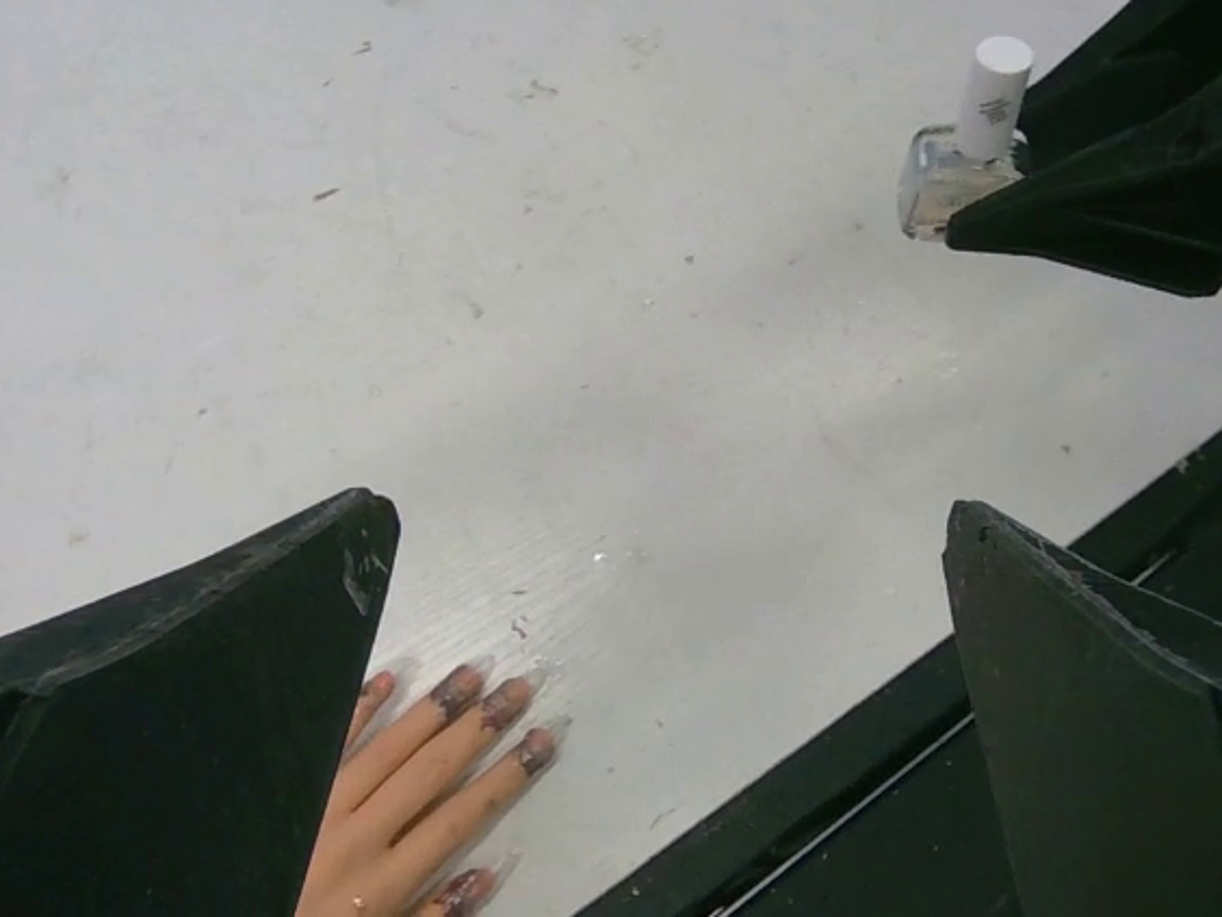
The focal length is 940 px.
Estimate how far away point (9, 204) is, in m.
0.446
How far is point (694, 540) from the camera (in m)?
0.430
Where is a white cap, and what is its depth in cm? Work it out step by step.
Position in the image: (1004, 55)
Edges: (976, 158), (1009, 37)
Span in pixels = √((1009 − 976)² + (158 − 37)²) = 125 px
True span ≈ 3.4 cm
Depth = focal length × true span / span in pixels = 940 × 3.4 / 125 = 25.6 cm
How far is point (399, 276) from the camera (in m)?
0.458
